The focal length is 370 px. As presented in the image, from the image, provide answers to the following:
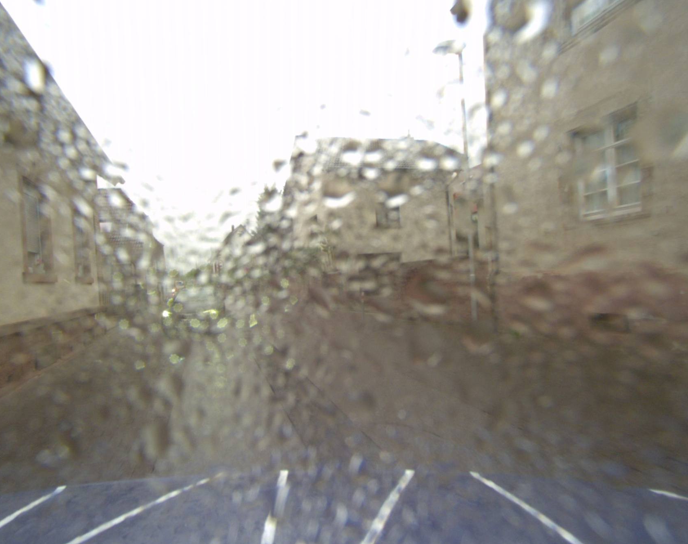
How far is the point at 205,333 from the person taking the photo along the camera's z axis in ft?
38.1

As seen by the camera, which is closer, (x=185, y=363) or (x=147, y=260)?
(x=185, y=363)

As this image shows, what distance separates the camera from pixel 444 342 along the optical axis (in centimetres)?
830

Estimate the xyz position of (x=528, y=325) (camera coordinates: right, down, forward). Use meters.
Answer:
(3.33, 1.02, 7.61)

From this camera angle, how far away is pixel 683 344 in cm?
537

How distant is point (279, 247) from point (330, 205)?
740 centimetres

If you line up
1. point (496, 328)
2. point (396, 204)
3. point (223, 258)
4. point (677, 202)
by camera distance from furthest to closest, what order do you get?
point (223, 258), point (396, 204), point (496, 328), point (677, 202)

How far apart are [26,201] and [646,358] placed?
1054 cm

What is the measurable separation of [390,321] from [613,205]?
22.1 feet

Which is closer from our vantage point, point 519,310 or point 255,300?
point 519,310

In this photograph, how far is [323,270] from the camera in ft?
67.5

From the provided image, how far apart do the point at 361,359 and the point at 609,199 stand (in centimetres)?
464

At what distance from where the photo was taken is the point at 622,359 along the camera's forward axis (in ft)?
19.9

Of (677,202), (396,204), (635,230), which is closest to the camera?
(677,202)

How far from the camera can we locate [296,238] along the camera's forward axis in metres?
25.2

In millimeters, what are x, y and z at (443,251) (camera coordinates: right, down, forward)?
(4904, -1032, 20608)

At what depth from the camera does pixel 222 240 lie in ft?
219

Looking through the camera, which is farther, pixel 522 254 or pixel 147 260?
pixel 147 260

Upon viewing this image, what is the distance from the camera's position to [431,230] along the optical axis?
66.9 feet

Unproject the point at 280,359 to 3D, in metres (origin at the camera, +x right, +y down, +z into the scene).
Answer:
(-1.38, 1.83, 7.54)

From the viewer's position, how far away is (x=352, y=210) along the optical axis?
734 inches

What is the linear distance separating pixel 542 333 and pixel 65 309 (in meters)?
9.84

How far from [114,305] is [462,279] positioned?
609 inches
